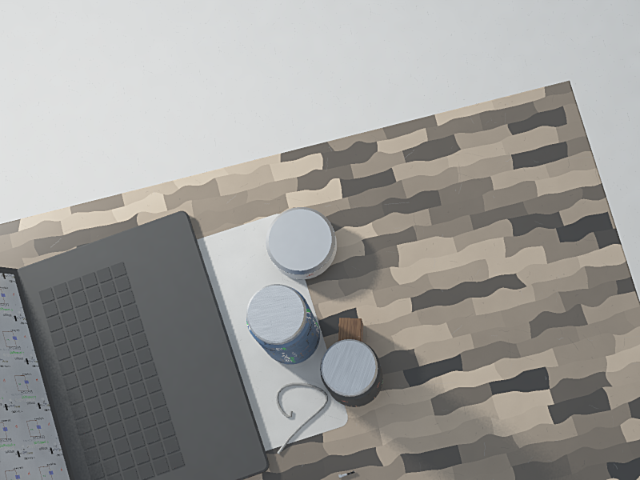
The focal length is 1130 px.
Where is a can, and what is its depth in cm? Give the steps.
Location: (301, 243)
Edges: (301, 207), (301, 278)
Apparent span = 278 - 207 = 71 px
Actual span ≈ 8.8 cm
Distance = focal length * actual span / apparent span = 1130 * 8.8 / 71 = 140.1 cm
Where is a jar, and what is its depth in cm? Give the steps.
Location: (351, 373)
Edges: (325, 386), (378, 359)
Apparent span = sqrt((378 - 325)^2 + (386 - 359)^2) = 59 px
Actual span ≈ 6.6 cm
Distance = focal length * actual span / apparent span = 1130 * 6.6 / 59 = 126.4 cm
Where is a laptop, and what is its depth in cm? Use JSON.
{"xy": [122, 366], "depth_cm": 137.5}
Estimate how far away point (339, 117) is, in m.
2.36
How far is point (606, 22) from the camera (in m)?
2.36
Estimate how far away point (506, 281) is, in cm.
137.0
